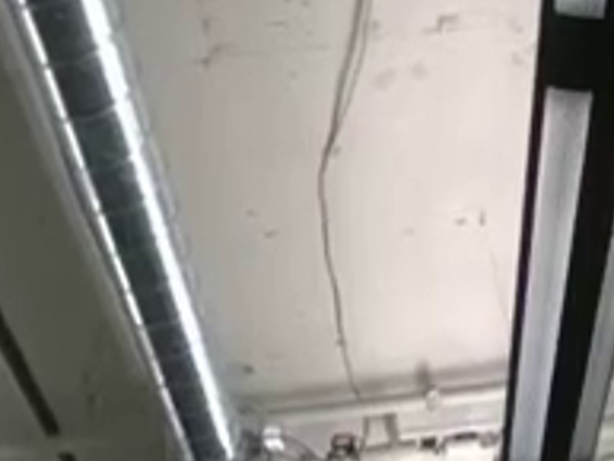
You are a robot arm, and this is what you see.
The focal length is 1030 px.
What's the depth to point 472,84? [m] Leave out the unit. 1.99
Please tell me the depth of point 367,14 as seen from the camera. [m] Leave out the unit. 1.87
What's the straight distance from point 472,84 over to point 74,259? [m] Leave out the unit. 0.89
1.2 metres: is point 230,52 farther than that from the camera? Yes.
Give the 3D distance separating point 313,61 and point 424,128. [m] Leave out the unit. 0.27
